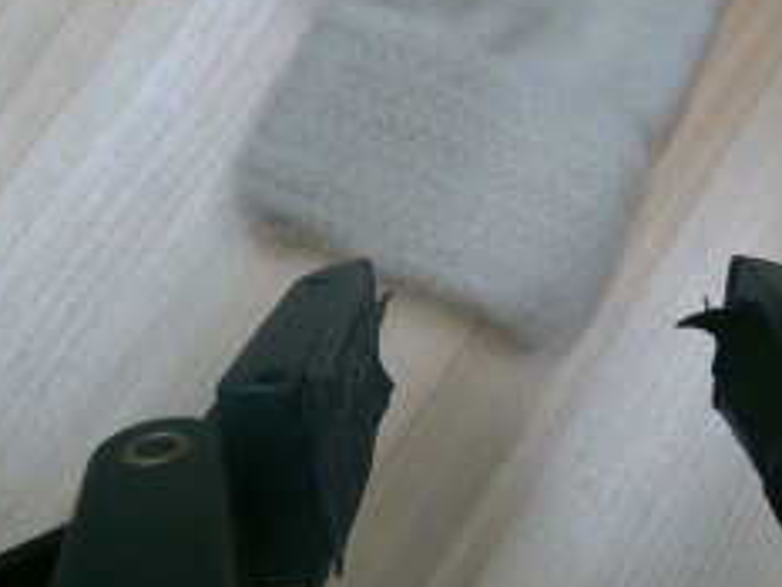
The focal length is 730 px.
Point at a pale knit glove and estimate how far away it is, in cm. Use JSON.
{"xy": [481, 88], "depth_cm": 14.7}
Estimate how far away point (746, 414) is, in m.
0.101
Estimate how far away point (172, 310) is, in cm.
14.5
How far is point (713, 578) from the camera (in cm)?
15.5
